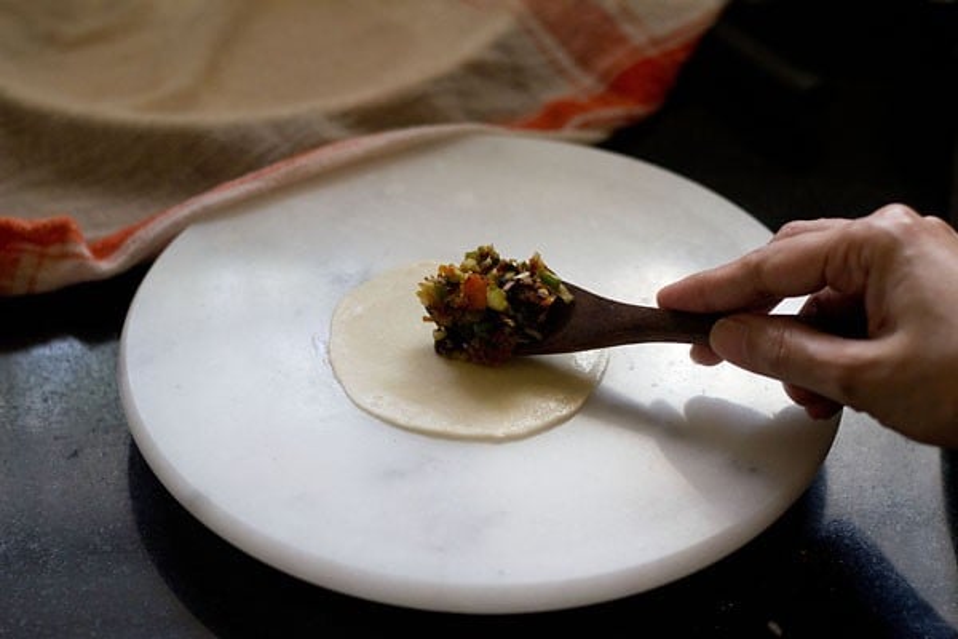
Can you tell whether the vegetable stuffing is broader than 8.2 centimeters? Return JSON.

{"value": false}

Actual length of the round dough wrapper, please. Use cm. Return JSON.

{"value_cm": 8.8}

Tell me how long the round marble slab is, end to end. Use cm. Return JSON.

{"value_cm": 23.9}

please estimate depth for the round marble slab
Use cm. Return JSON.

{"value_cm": 48.4}

